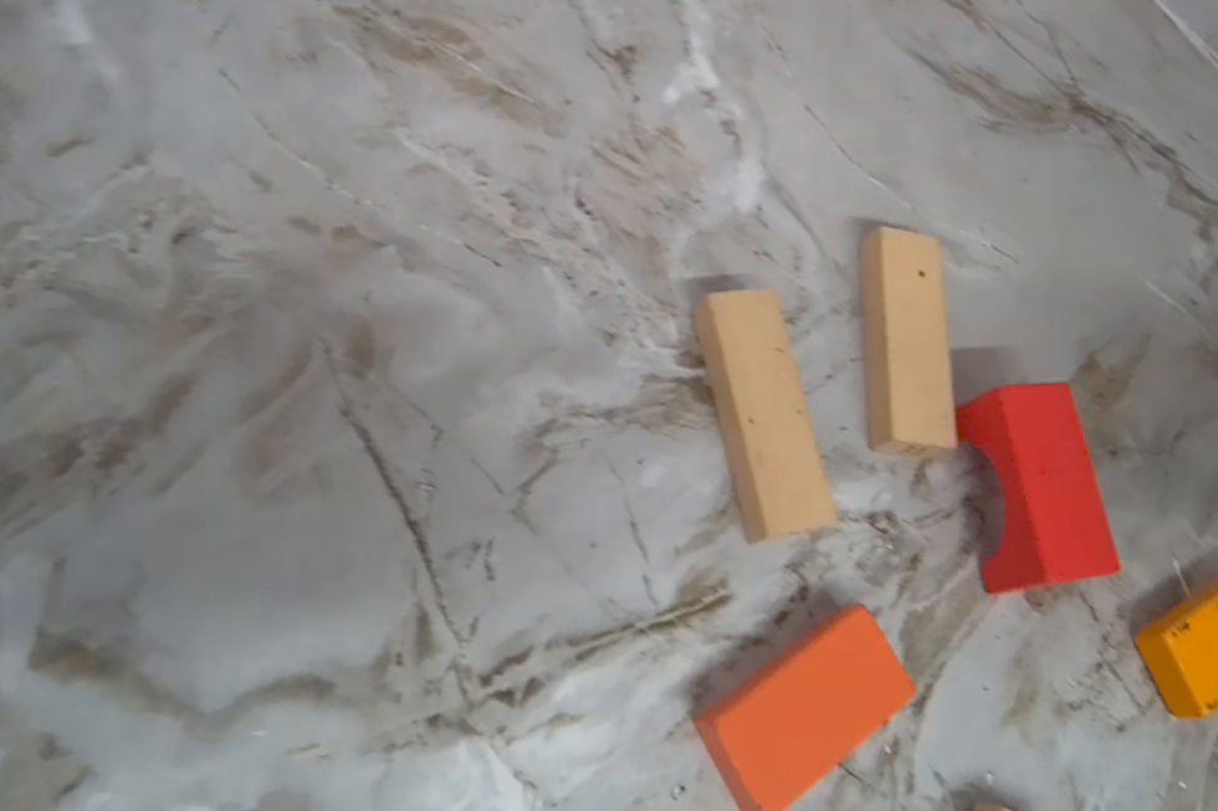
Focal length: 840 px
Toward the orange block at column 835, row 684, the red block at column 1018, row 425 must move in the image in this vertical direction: down.
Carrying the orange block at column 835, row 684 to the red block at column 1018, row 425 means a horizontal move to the right in the frame.
